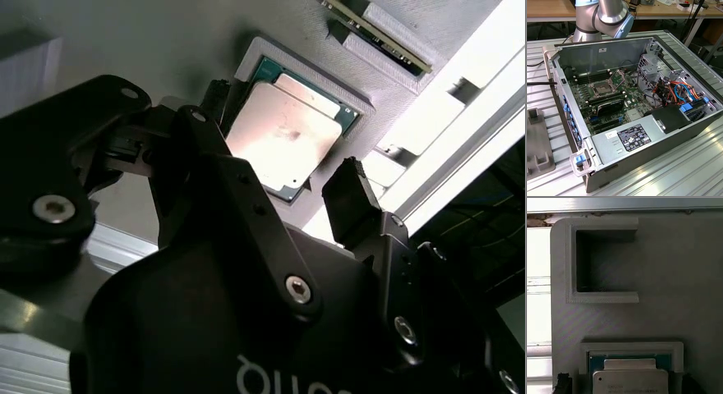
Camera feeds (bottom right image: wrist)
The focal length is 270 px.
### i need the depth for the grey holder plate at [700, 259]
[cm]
16.3 cm

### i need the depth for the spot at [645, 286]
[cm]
16.2 cm

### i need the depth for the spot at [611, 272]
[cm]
16.1 cm

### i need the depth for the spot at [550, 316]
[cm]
16.5 cm

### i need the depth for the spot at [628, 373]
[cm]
14.9 cm

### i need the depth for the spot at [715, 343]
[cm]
16.6 cm

